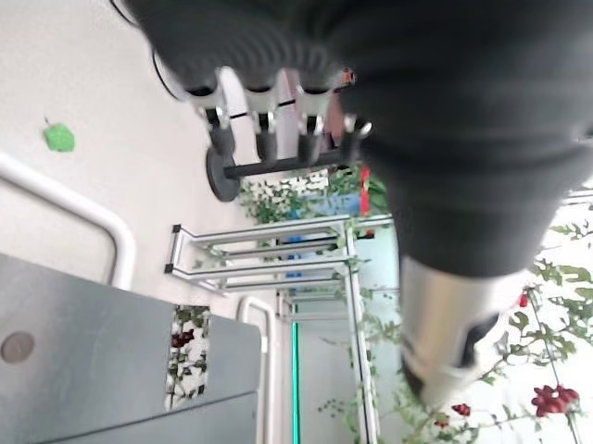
Give me the direct distance from pixel 38,120 to pixel 117,255. In cm, please. Round it. Answer in JSON.

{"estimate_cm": 34}

distance camera pixel 43,99
In cm, please. Round it. Answer in JSON.

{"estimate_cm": 66}

If I'm looking through this camera, how far away is pixel 417,214 in cm? Round it. Answer in JSON.

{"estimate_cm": 7}

Please tell me the depth of pixel 222,141 as seen from the camera. In cm, please. Round it. Answer in JSON.

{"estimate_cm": 16}

From where the camera sits, does pixel 117,255 lie nearer than pixel 493,20? Answer in JSON.

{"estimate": false}

Which has the lower depth value, pixel 38,120 or pixel 414,163? Answer in JSON.

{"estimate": "pixel 414,163"}

